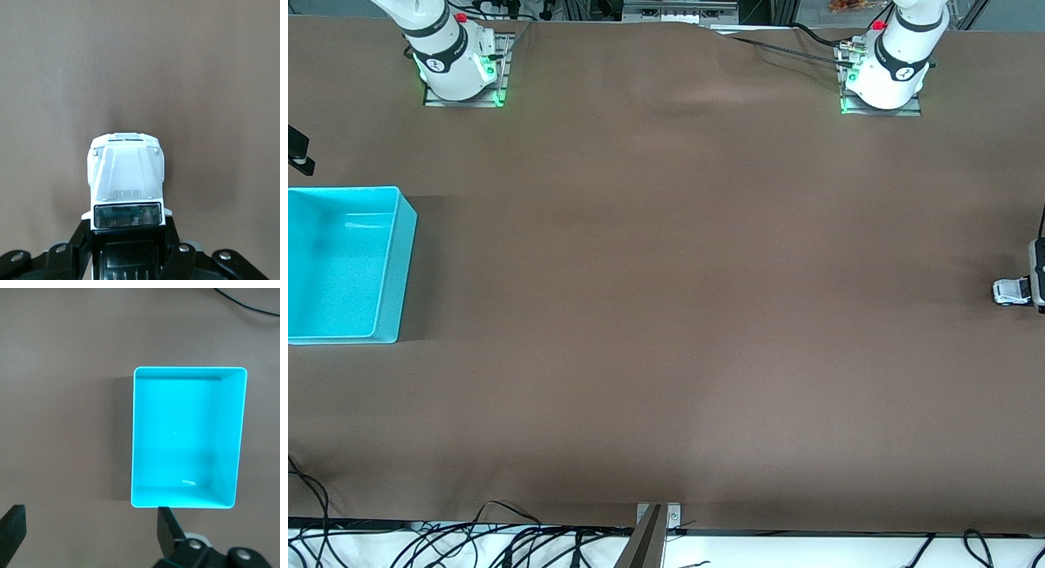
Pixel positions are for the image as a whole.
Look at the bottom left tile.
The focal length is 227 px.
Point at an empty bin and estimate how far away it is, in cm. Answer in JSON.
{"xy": [185, 437], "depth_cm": 59.8}
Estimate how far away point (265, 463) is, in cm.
60.2
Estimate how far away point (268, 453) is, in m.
0.598
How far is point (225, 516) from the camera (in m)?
0.625
